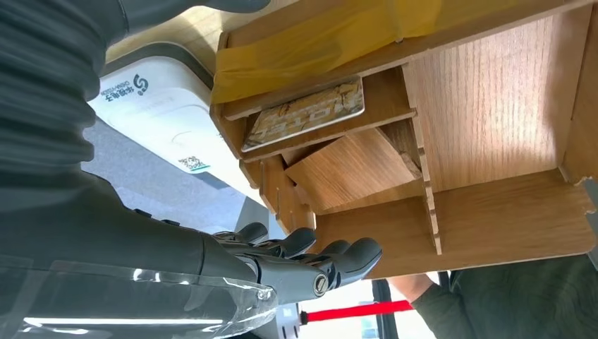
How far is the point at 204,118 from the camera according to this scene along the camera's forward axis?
10.78 inches
